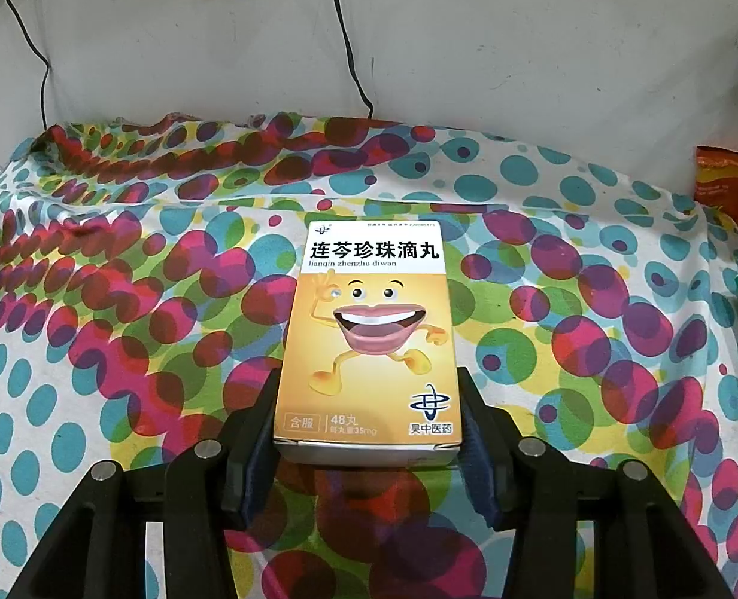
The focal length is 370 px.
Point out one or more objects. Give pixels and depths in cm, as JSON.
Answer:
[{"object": "dotted cloth", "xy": [129, 296], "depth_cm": 16.1}, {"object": "yellow medicine box", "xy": [369, 338], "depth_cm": 10.7}]

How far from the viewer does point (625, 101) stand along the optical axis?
165mm

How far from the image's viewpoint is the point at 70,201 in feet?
0.745

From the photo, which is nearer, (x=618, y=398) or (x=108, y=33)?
(x=618, y=398)

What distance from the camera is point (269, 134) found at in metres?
0.231

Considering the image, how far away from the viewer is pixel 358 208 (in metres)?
0.188

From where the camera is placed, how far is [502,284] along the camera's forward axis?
0.503ft

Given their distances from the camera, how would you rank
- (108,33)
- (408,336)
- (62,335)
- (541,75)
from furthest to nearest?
(108,33) → (541,75) → (62,335) → (408,336)

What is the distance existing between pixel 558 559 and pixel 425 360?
6.6 cm

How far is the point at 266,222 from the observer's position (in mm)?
174

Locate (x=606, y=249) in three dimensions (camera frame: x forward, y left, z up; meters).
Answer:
(0.162, -0.124, 0.025)

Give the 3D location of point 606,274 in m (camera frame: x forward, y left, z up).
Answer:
(0.153, -0.116, 0.011)

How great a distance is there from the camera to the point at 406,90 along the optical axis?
0.210 meters

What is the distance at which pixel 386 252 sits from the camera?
0.127m

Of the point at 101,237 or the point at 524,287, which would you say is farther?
the point at 101,237

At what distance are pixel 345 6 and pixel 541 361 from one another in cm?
22.2

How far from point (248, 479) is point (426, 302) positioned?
0.073 meters

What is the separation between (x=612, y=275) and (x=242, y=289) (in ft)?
0.581
